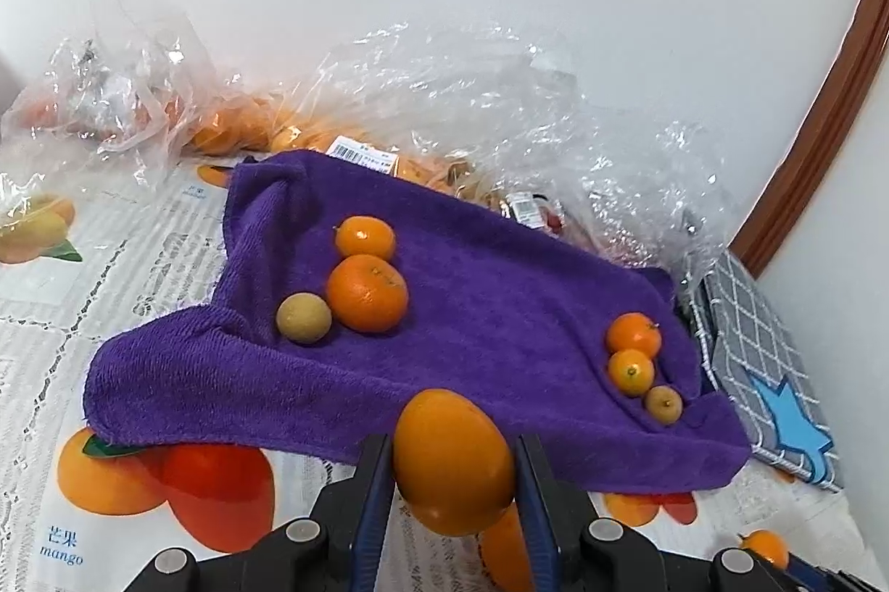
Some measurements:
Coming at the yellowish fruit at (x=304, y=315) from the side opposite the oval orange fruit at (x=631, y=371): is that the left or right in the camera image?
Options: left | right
left
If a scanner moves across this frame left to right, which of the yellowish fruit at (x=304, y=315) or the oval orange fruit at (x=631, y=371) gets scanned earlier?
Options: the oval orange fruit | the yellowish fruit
the yellowish fruit
